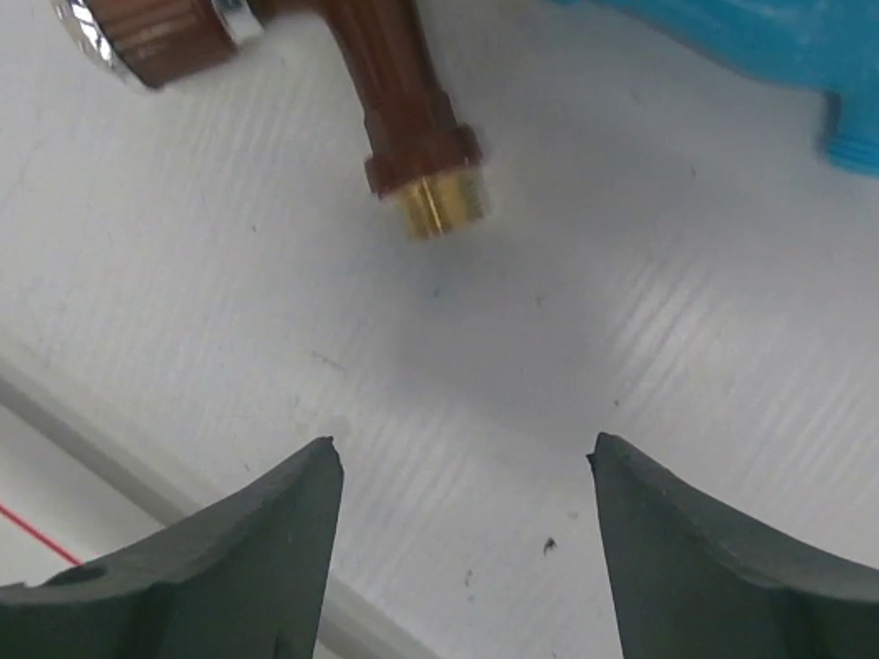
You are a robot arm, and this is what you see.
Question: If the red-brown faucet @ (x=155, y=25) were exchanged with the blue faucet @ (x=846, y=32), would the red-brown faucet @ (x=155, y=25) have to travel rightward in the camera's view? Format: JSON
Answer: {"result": "yes"}

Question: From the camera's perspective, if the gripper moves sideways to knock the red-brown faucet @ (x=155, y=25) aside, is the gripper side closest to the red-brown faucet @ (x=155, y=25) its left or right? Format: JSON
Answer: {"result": "left"}

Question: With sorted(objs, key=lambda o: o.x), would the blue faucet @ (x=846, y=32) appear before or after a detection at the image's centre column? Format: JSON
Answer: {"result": "after"}

